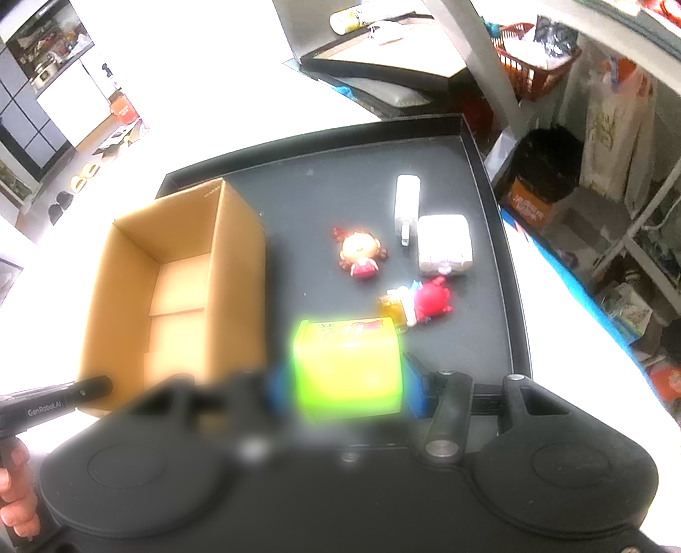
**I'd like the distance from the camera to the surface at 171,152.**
18.4 inches

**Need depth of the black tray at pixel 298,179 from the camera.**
13.6 inches

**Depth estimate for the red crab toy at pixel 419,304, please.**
9.4 inches

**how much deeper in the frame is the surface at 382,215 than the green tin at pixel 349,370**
7.0 inches

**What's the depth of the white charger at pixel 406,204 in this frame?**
10.4 inches

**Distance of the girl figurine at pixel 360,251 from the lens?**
10.3 inches

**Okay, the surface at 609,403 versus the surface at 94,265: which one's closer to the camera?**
the surface at 609,403

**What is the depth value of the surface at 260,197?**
13.7 inches

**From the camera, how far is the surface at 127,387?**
9.3 inches

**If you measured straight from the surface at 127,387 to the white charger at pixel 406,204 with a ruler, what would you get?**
12.4 inches

